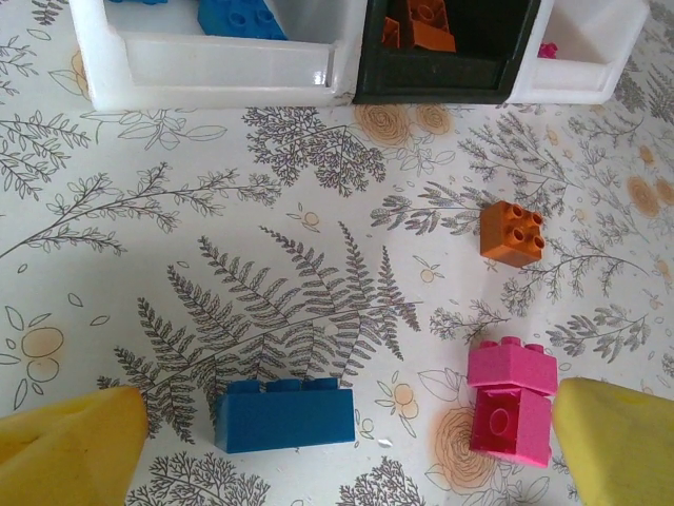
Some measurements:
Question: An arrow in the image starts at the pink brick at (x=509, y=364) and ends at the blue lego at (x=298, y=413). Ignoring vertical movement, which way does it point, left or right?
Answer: left

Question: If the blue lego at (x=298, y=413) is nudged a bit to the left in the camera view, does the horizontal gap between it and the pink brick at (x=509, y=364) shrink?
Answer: no

